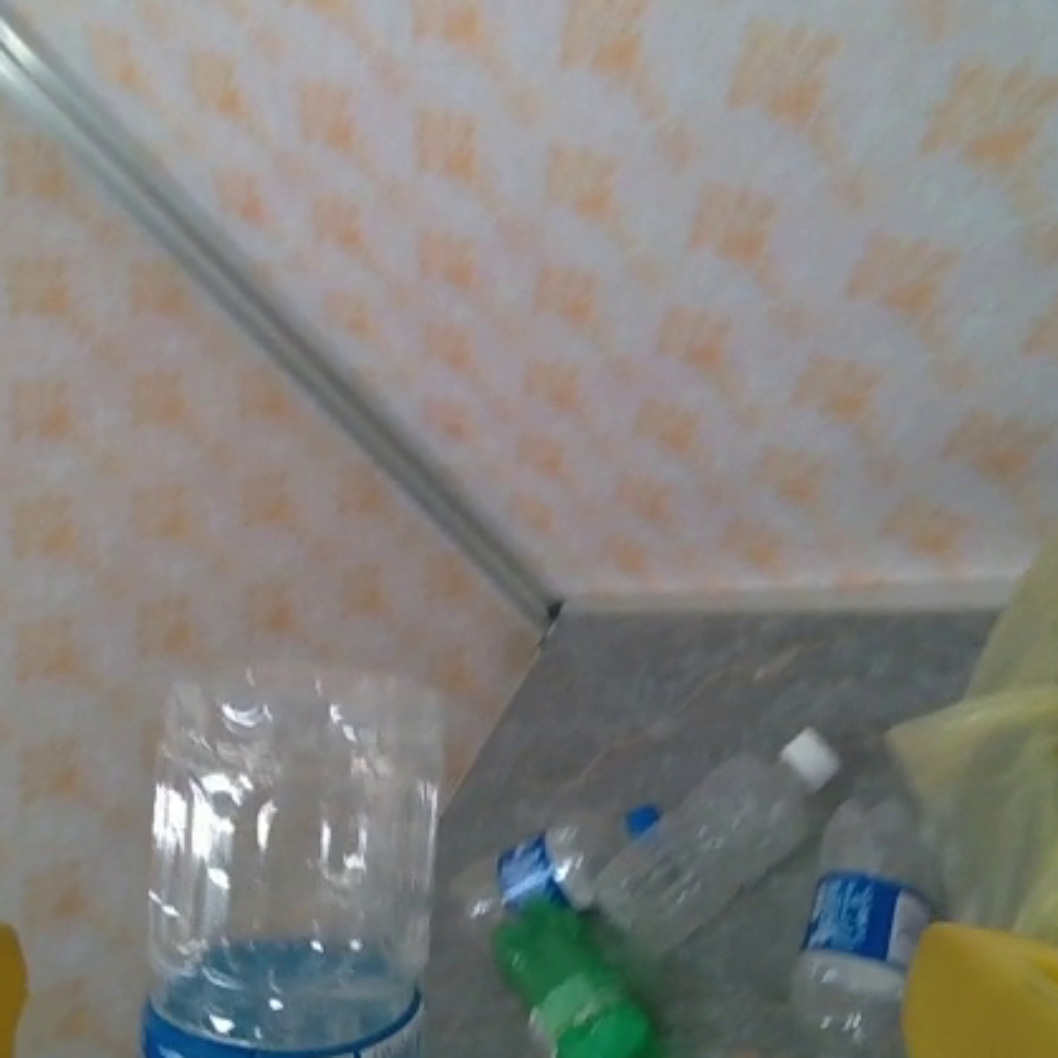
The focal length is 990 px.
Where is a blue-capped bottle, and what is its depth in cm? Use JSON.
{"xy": [294, 814], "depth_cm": 21.0}
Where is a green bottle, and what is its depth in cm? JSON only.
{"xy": [597, 1036], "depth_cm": 54.8}
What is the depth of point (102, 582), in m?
0.785
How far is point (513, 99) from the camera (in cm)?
56.1
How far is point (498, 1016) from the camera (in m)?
0.671
